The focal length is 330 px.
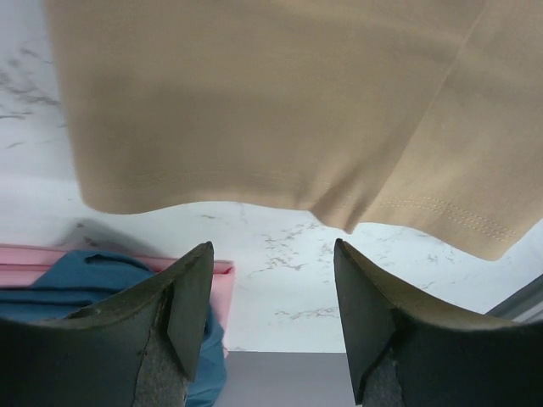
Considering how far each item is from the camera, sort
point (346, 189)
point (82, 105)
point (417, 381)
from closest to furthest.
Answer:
point (417, 381)
point (82, 105)
point (346, 189)

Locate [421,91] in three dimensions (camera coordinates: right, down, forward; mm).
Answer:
(60, -47, 137)

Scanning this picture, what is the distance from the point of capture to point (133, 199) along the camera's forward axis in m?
0.147

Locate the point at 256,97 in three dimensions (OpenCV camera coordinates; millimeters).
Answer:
(-8, -44, 136)

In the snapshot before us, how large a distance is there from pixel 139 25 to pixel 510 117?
15.8cm

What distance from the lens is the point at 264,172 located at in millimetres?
165

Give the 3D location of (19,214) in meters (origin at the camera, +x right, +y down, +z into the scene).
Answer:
(-0.139, 0.005, 0.179)

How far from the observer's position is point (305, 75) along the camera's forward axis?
130mm

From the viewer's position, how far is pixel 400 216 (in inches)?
7.31

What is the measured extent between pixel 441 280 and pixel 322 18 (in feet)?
0.714

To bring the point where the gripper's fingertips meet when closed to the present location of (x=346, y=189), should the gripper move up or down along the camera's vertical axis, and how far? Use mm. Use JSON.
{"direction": "up", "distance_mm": 26}

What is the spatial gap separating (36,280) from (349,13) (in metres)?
0.217

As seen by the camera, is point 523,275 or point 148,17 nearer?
point 148,17

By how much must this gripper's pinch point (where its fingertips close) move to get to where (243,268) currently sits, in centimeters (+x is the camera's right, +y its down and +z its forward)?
(-2.1, 2.5, 7.8)

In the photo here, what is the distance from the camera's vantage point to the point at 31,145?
0.147m

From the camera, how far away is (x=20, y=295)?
0.638 ft

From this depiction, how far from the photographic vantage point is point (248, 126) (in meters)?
0.146

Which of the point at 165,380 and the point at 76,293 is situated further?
the point at 76,293

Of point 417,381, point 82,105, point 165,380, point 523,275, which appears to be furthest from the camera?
point 523,275

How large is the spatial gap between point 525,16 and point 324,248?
0.148m

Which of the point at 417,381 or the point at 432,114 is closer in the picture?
the point at 417,381

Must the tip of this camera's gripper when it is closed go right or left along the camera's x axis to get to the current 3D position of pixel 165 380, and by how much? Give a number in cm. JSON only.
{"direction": "left", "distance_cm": 2.6}

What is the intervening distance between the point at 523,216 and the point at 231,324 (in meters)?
0.230

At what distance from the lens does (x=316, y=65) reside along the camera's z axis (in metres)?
0.127

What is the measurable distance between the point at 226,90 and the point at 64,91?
0.208 ft

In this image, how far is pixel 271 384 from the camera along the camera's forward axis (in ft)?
1.233

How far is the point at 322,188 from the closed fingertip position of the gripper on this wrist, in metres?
0.040
